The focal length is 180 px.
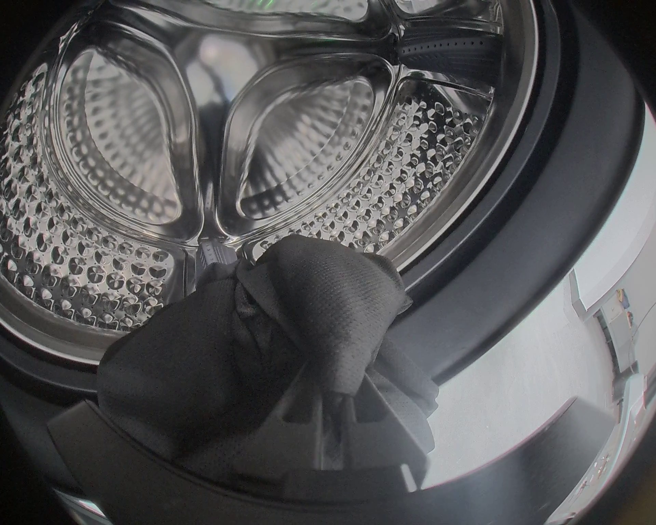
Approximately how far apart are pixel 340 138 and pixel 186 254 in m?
0.322

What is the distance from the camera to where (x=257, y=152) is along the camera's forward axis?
21.0 cm

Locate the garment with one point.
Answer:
(307, 307)

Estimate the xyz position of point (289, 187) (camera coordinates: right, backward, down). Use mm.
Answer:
(-66, -291, -130)

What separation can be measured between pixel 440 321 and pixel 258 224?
31.1cm

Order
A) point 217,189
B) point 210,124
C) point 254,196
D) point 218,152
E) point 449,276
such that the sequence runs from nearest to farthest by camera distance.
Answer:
point 449,276 → point 210,124 → point 218,152 → point 217,189 → point 254,196

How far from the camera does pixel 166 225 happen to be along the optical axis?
0.213 metres

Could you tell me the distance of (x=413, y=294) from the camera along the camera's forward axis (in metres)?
0.115

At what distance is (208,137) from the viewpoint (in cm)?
15.3

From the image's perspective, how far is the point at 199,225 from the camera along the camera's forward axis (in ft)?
0.797

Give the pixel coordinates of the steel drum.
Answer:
[136, 136]

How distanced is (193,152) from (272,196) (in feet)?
0.474

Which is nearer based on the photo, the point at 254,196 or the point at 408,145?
the point at 408,145

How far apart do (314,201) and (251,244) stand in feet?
0.465

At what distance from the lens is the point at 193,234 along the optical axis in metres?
0.248

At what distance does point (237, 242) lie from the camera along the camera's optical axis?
0.304 meters

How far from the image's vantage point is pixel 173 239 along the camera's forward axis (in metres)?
0.231

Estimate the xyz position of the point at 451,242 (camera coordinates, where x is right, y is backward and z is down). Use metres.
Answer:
(0.084, -0.106, -0.014)

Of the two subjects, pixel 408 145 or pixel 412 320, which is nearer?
pixel 412 320
